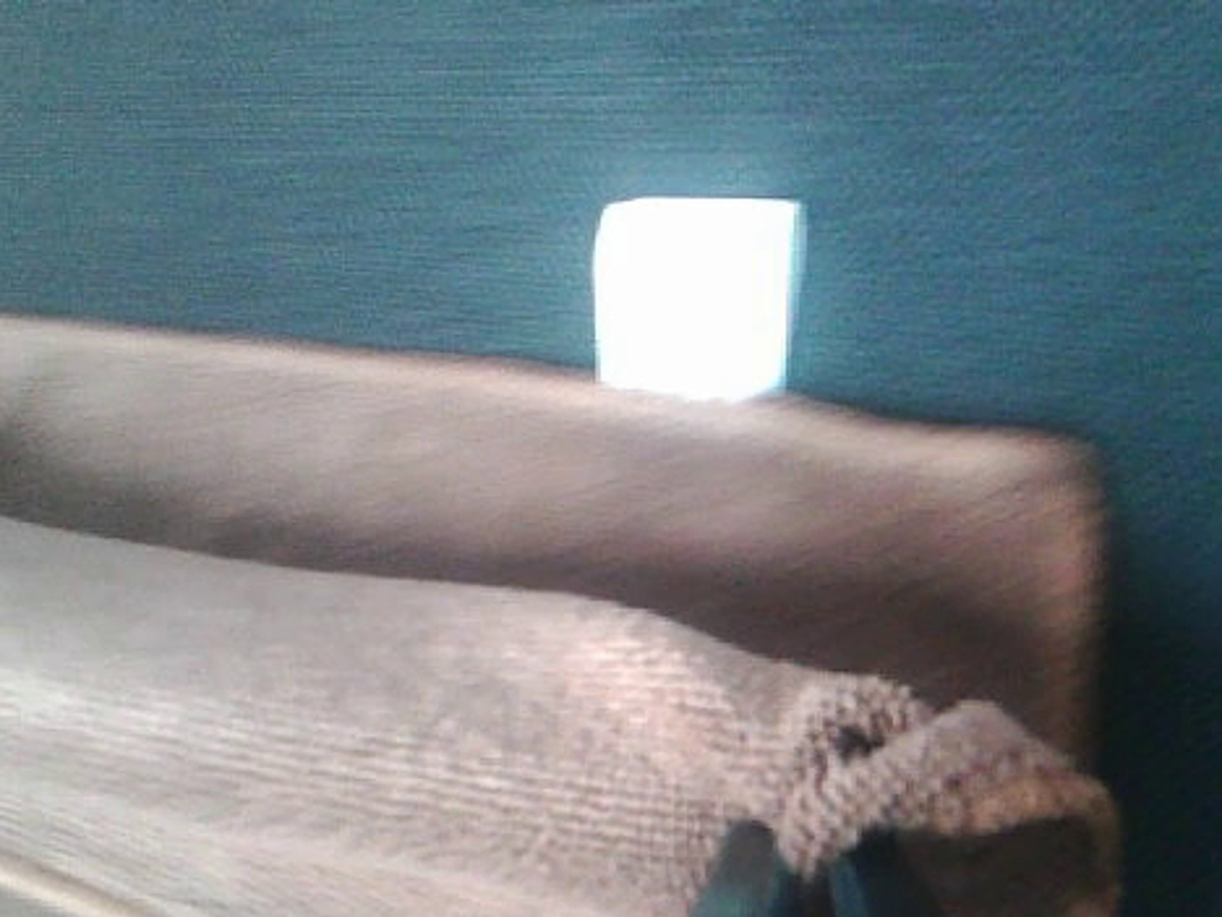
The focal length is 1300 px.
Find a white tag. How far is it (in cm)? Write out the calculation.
Position in the image: (701, 293)
Endpoints: (695, 398), (699, 200)
Apparent size = √((699 − 695)² + (398 − 200)²) = 198 px
True size ≈ 2.2 cm
Distance from the camera = focal length × true size ÷ apparent size = 1300 × 2.2 ÷ 198 = 14.4 cm
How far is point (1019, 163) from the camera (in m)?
0.131
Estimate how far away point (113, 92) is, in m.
0.188
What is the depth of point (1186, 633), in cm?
12.6
